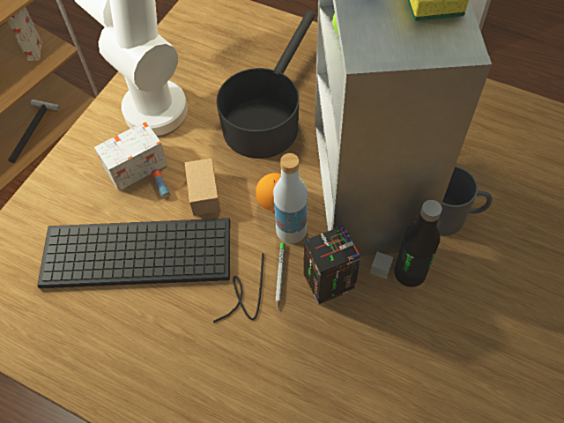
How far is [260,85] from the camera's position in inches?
54.07

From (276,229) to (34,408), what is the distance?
1096 millimetres

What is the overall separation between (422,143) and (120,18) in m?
0.602

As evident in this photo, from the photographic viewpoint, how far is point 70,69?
8.387 feet

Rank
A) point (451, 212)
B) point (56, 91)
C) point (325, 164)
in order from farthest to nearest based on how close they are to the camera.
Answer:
point (56, 91), point (325, 164), point (451, 212)

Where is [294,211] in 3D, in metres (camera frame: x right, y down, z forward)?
(0.023, 0.001, 1.122)

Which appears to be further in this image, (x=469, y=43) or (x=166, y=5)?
(x=166, y=5)

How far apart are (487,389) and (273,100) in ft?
2.432

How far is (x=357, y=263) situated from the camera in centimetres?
106.9

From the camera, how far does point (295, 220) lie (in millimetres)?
1149

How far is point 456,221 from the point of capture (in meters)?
1.176

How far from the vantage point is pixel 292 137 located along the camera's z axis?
1.326m

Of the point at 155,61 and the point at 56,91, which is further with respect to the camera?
the point at 56,91

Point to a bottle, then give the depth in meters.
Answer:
(419, 246), 1.043 meters

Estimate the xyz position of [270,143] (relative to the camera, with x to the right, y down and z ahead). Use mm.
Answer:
(-24, -139, 1286)

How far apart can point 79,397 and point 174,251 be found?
30.7 cm

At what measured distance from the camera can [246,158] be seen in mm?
1329

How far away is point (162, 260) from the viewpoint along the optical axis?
3.904 feet

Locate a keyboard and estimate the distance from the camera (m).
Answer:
[136,253], 1.199 m
